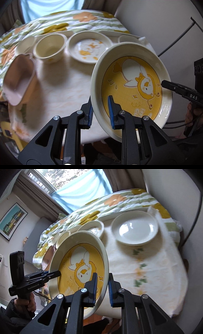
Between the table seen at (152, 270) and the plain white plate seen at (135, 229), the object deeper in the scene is the plain white plate.
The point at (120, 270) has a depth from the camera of 235 mm.
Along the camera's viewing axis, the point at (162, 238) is 192 mm out.
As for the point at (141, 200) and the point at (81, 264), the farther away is the point at (141, 200).
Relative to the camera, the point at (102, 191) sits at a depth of 1093 mm.
